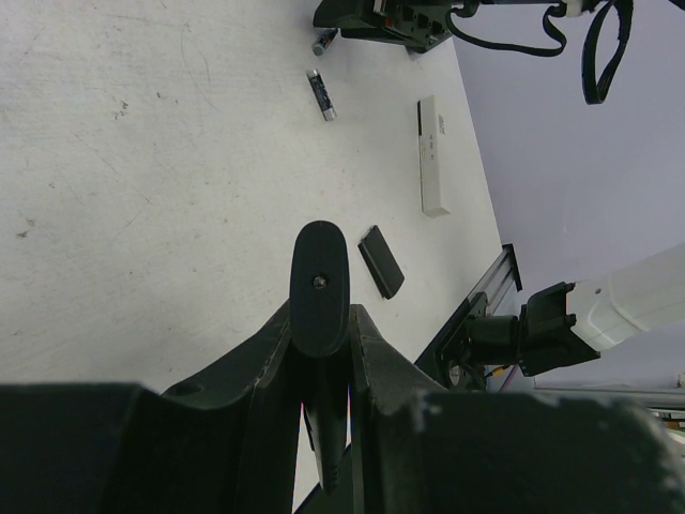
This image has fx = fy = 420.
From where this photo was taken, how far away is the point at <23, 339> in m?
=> 0.170m
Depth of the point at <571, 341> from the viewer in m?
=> 0.445m
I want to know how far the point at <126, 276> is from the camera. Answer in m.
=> 0.208m
